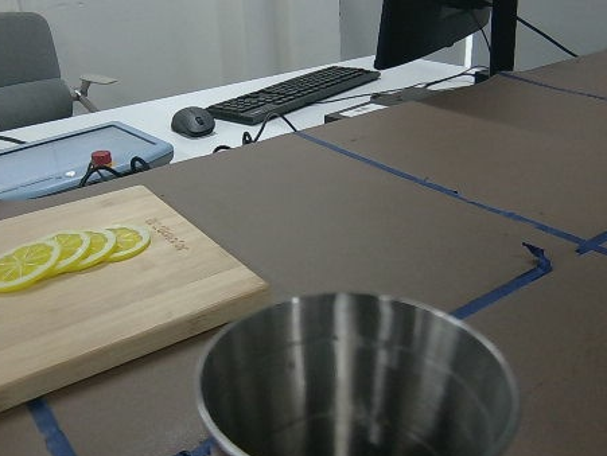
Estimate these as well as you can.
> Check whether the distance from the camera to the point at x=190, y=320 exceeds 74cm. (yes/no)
no
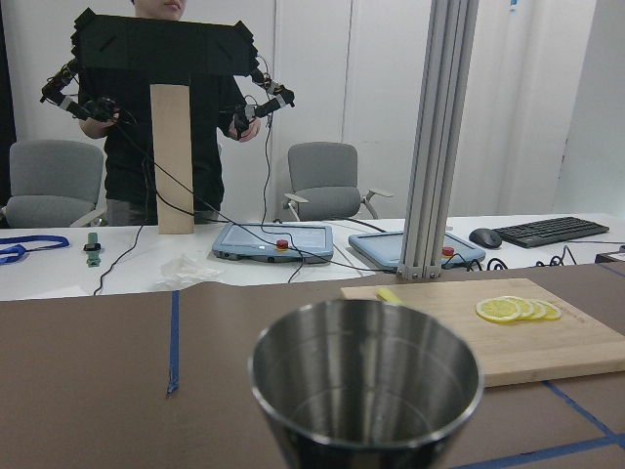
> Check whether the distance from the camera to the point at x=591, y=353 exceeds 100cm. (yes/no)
no
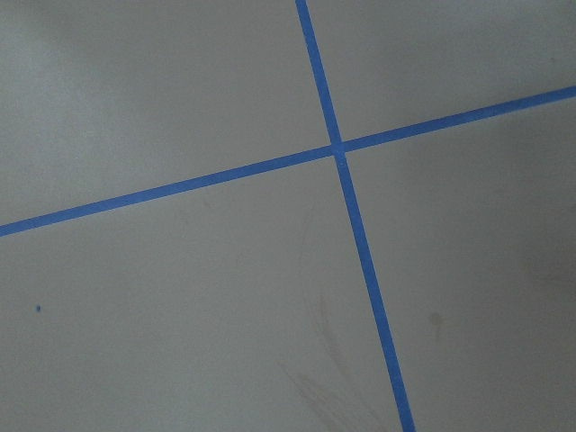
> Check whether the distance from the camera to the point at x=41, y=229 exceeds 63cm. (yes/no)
no
